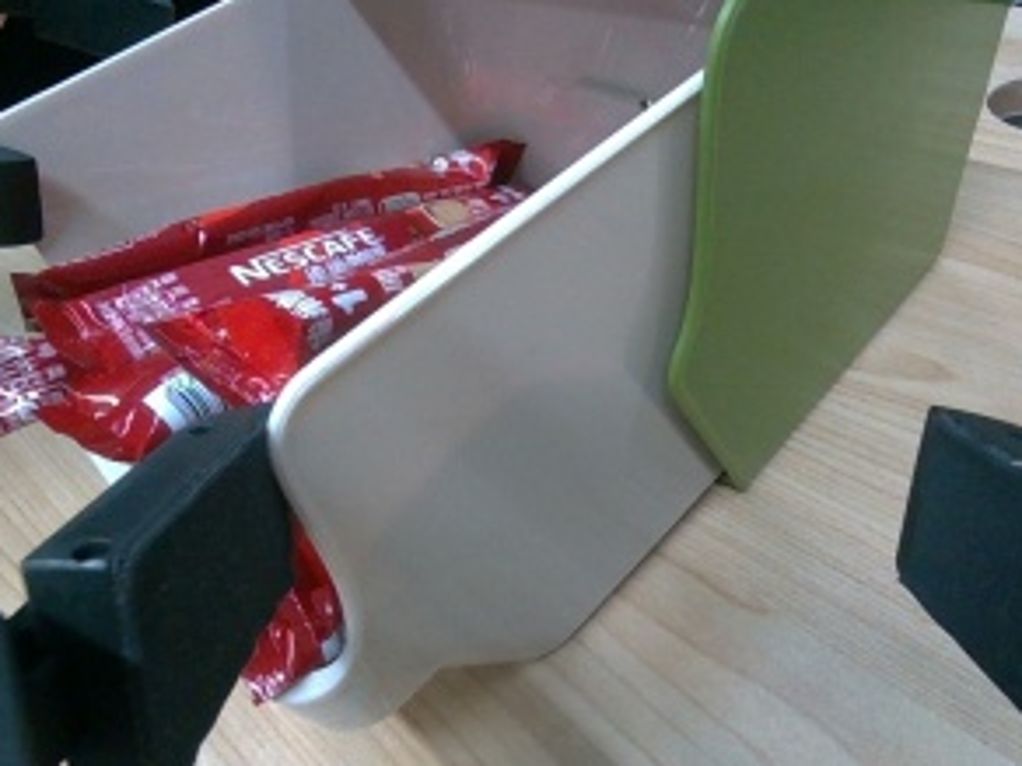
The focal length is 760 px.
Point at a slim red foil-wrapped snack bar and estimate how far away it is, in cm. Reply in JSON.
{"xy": [316, 208], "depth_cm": 19.9}
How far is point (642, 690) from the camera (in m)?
0.170
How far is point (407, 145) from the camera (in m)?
0.232
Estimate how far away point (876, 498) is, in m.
0.193
